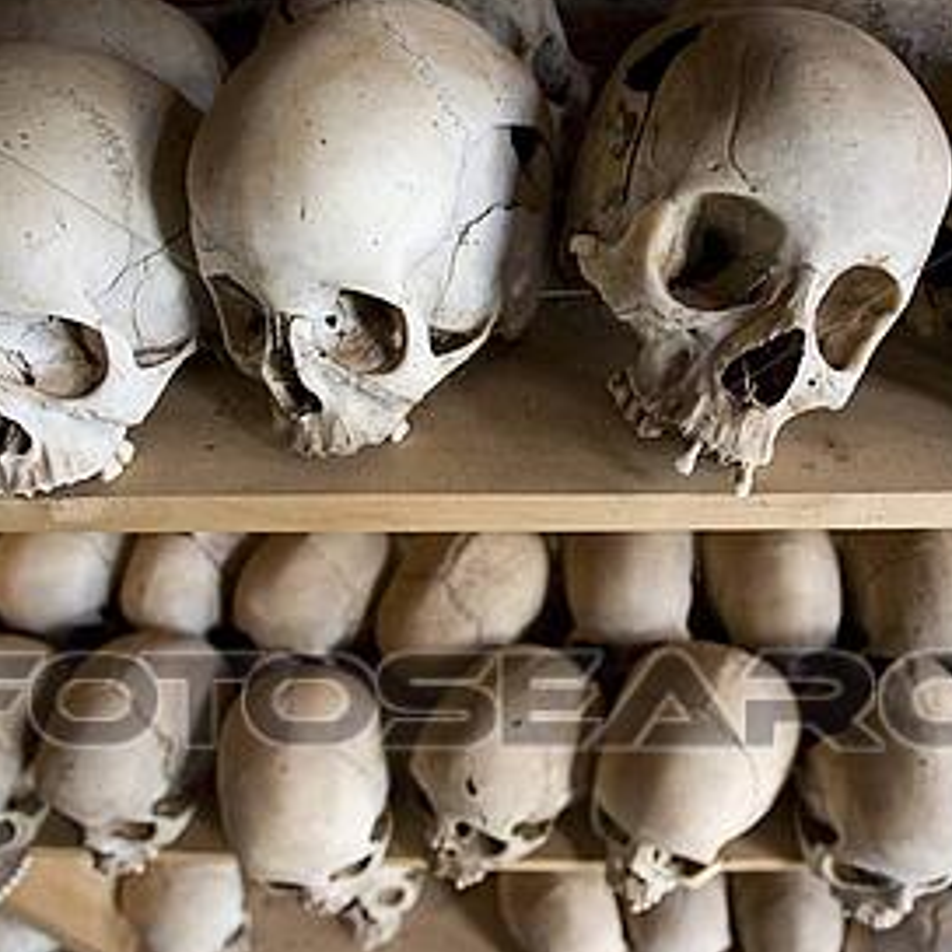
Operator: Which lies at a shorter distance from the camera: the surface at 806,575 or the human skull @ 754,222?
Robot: the human skull @ 754,222
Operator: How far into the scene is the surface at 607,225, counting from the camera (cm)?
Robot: about 60.6 cm
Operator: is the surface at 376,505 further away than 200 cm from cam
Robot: no
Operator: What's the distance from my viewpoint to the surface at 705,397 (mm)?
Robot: about 615 mm
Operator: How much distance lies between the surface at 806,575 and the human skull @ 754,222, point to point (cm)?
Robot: about 27.8 cm
